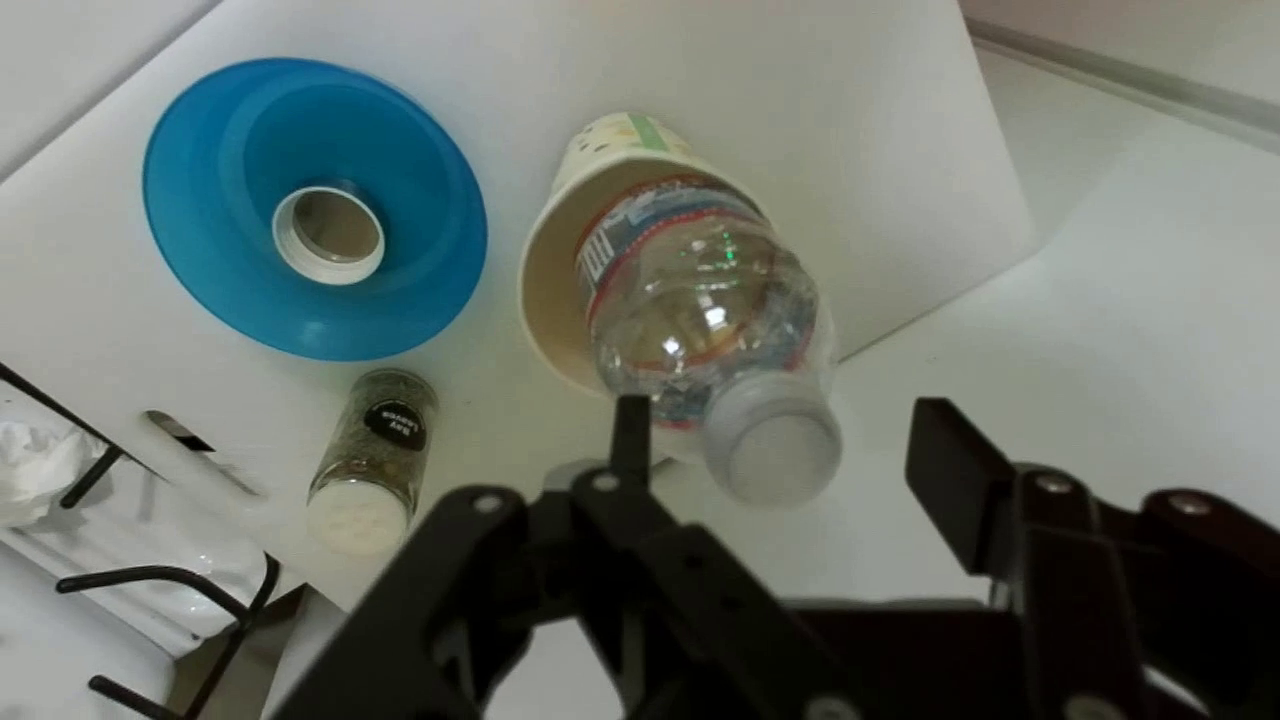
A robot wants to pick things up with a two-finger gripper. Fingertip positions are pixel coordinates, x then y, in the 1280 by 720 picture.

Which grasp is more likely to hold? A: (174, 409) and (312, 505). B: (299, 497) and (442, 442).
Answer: B

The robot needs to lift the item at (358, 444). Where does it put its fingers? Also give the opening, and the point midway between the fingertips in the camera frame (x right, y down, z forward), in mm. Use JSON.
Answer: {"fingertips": [[296, 452], [443, 489]], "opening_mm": 64, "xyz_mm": [-120, 48, 323]}

